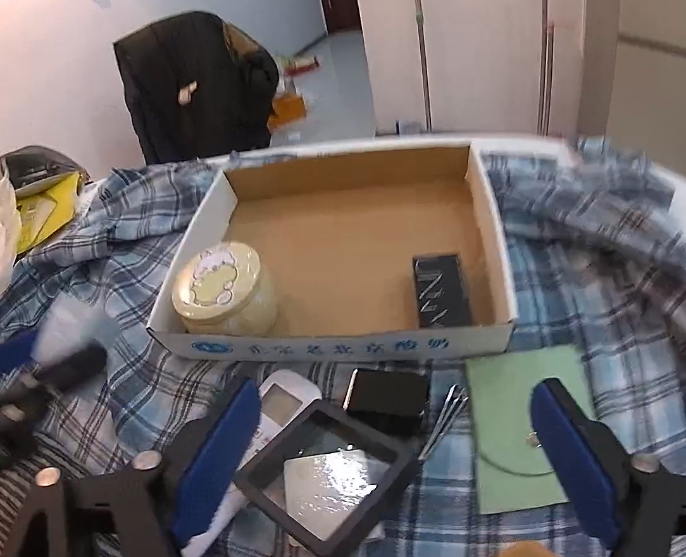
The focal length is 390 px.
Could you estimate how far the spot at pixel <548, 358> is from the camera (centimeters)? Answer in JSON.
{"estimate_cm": 20.6}
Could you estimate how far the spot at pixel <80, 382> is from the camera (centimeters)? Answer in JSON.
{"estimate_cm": 14.9}
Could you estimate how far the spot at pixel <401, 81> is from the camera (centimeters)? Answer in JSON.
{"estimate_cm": 154.6}
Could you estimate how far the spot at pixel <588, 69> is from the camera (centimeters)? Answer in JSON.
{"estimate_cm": 110.6}
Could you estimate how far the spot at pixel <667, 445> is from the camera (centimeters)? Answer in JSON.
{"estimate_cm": 15.2}
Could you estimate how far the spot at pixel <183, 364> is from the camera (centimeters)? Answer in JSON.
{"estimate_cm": 26.6}
